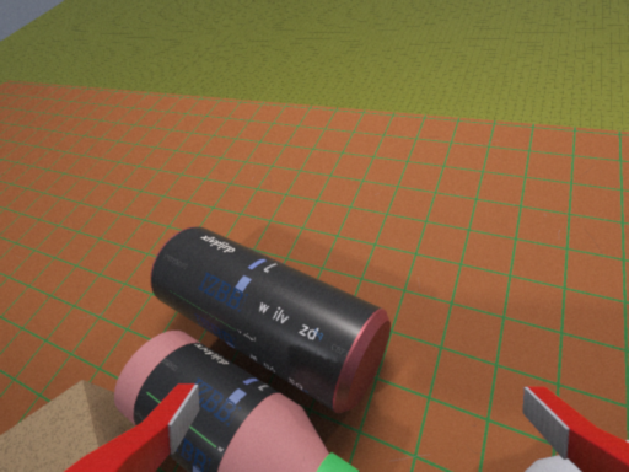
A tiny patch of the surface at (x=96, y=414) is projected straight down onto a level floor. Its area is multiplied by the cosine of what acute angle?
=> 89°
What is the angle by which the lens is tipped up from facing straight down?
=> 38°
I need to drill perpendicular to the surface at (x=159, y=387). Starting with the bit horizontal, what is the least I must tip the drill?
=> 83°
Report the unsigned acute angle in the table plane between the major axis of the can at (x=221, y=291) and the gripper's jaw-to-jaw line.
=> 31°
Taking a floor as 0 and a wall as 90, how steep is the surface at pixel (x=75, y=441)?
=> 0°
